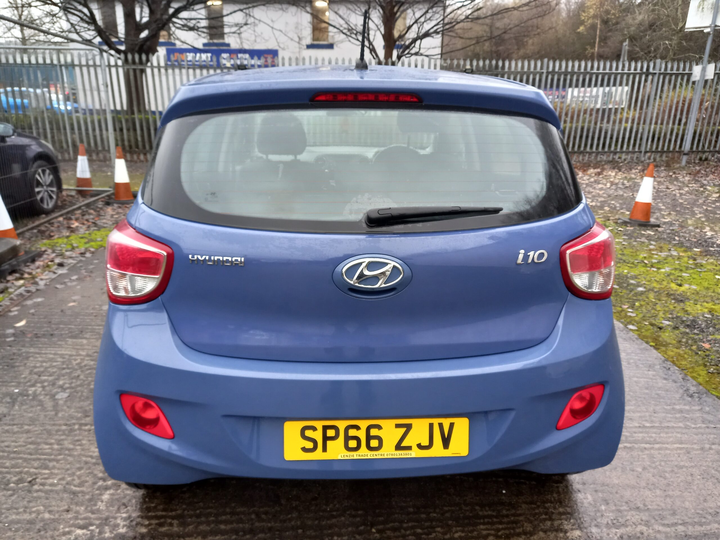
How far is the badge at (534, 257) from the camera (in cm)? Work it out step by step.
Edges: (517, 257), (547, 256)
Real span ≈ 7.8 cm
Span in pixels = sqrt((547 - 517)^2 + (257 - 256)^2) = 30 px
Focal length ≈ 520 px
Depth = focal length * real span / span in pixels = 520 * 7.8 / 30 = 135.2 cm
